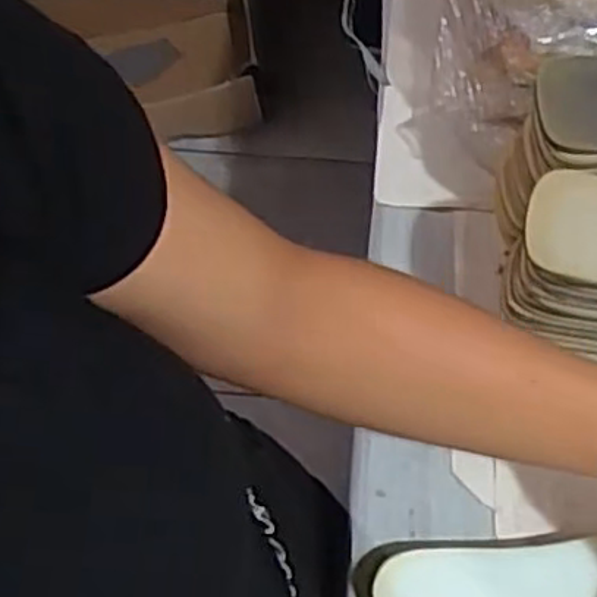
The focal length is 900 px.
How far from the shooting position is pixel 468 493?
58.3cm

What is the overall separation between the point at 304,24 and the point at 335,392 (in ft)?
3.99

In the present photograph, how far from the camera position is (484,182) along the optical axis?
0.64 metres

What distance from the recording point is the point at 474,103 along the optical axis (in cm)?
61.8

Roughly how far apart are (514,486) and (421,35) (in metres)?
0.33

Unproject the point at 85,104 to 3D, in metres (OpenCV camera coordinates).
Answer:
(-0.062, -0.057, 0.270)

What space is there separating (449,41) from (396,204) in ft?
0.40

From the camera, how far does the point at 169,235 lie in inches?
12.10

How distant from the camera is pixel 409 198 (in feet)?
2.13

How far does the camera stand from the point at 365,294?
1.314ft

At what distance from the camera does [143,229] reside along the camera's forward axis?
0.29m

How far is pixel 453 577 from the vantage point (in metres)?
0.53

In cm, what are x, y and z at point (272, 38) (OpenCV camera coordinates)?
(-4.6, -46.0, 157.4)

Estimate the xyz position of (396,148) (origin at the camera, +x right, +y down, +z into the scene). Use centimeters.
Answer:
(7.5, -11.4, 67.2)

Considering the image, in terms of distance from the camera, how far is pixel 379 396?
408 mm

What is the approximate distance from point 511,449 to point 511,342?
5.0 cm
